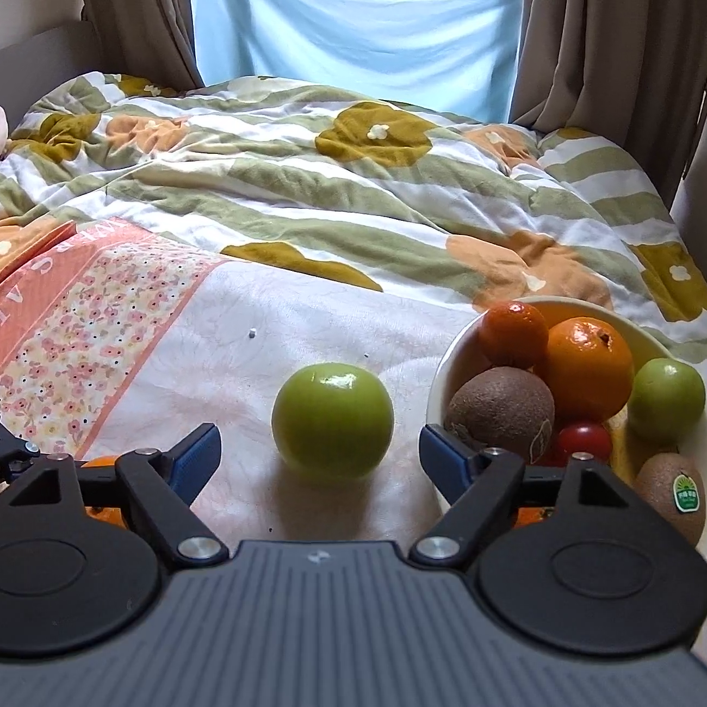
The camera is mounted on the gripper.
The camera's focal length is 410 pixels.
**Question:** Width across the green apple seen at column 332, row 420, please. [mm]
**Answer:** 54 millimeters

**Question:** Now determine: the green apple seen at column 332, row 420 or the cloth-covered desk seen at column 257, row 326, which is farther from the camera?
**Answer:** the cloth-covered desk

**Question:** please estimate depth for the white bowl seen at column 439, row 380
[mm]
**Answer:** 186 millimeters

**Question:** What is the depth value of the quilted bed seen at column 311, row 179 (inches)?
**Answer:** 27.9 inches

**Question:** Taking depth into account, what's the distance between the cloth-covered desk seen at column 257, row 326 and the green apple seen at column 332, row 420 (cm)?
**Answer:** 11.0 centimeters

